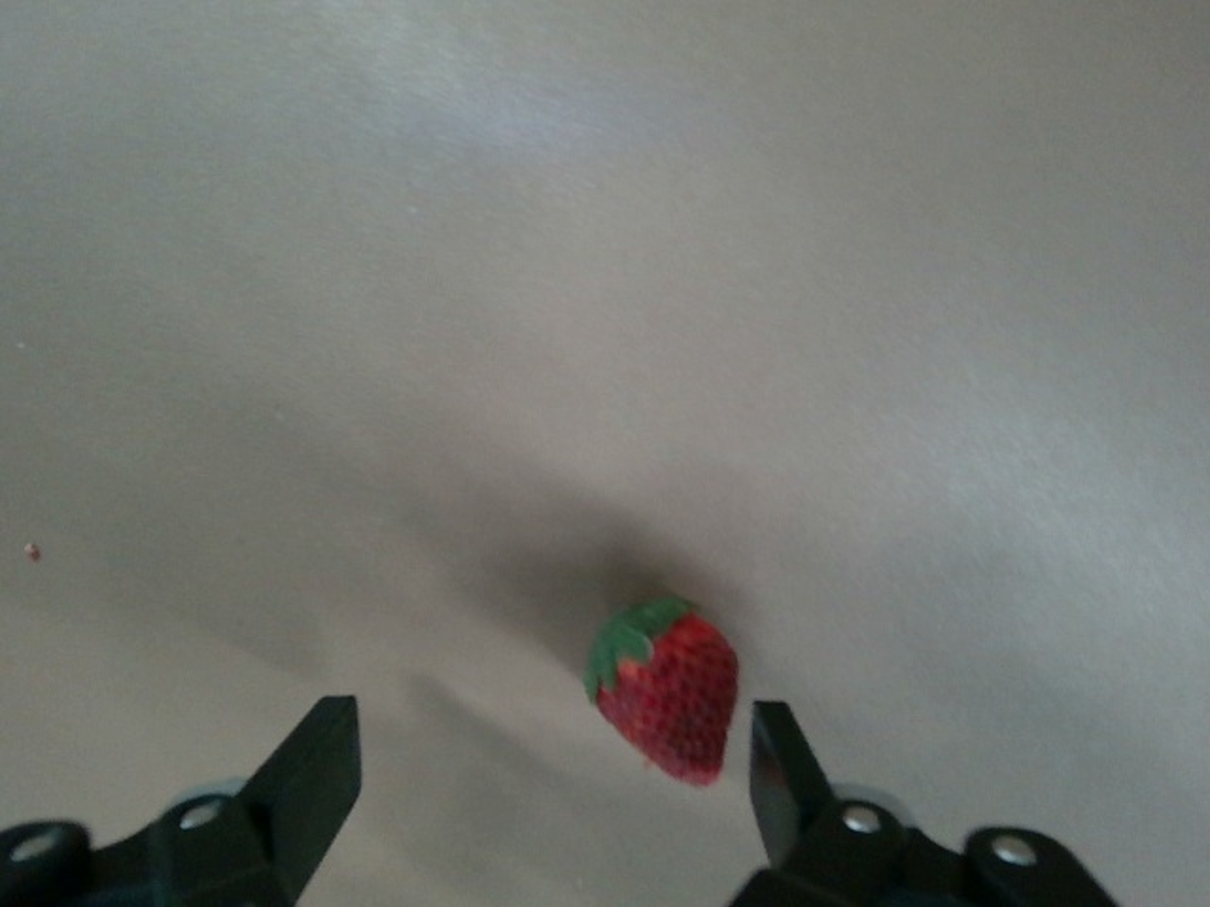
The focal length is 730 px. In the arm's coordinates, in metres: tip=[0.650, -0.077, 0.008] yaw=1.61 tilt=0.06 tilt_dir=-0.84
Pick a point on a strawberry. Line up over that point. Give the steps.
Strawberry: pixel (662, 679)
Where the gripper would land: (567, 692)
Gap right in the picture ≈ 0.023 m
Gap up in the picture ≈ 0.016 m
Picture right, in the arm's axes = (cos(yaw), sin(yaw)) = (cos(1.61), sin(1.61)) = (-0.039, 0.999)
Picture up, in the arm's axes = (-sin(yaw), cos(yaw)) = (-0.999, -0.039)
Move = gap right × picture right + gap up × picture up = 0.023 × (-0.039, 0.999) + 0.016 × (-0.999, -0.039) = (-0.017, 0.022) m
New position = tip + move = (0.650, -0.077) + (-0.017, 0.022) = (0.633, -0.055) m
Length of the move = √((-0.017)² + 0.022²) = 0.028 m
Lined up before the move (within 0.02 m)? 0.028 ≥ 0.02, so no
